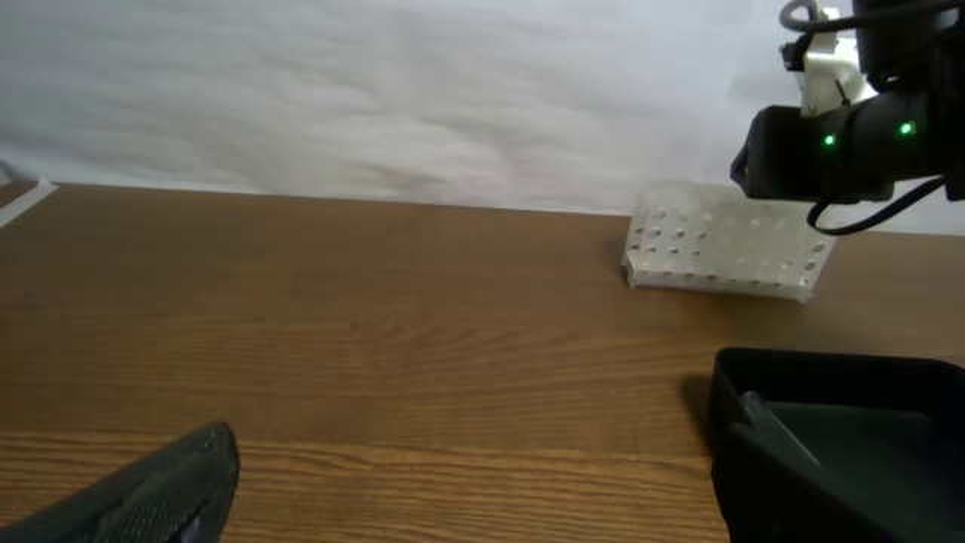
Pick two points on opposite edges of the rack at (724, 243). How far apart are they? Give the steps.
Actual size ≈ 19.0 cm
Edges: (628, 232), (832, 250)
Apparent size = sqrt((832 - 628)^2 + (250 - 232)^2) = 205 px
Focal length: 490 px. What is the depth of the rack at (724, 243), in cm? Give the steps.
Depth = focal length * actual size / apparent size = 490 * 19.0 / 205 = 45.4 cm
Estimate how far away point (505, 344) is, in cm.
39.6
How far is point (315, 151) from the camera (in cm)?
60.3
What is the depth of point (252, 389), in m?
0.339
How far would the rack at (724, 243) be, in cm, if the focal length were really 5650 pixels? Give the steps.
Depth = focal length * actual size / apparent size = 5650 * 19.0 / 205 = 523.7 cm
